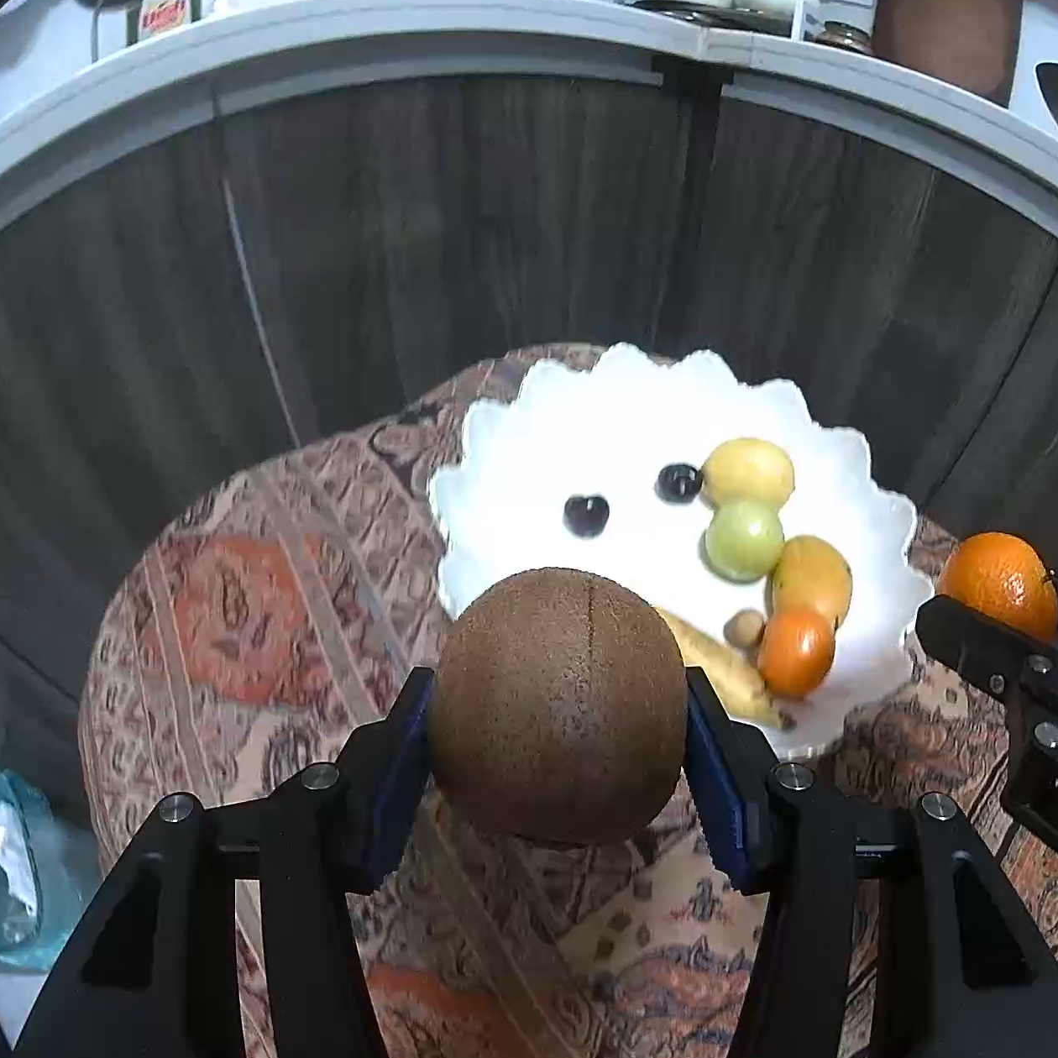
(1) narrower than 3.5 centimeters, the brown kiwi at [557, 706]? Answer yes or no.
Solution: No.
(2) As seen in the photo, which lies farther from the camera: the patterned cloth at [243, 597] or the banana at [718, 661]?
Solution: The patterned cloth is farther.
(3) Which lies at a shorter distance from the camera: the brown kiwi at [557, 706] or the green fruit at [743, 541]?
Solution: the brown kiwi
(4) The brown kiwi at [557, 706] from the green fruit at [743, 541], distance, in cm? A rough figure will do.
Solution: The distance is about 22 centimeters.
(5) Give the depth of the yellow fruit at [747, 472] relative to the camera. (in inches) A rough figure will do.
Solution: Its depth is about 12 inches.
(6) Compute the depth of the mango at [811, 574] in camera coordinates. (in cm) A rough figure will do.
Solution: I'd say 27 centimeters.
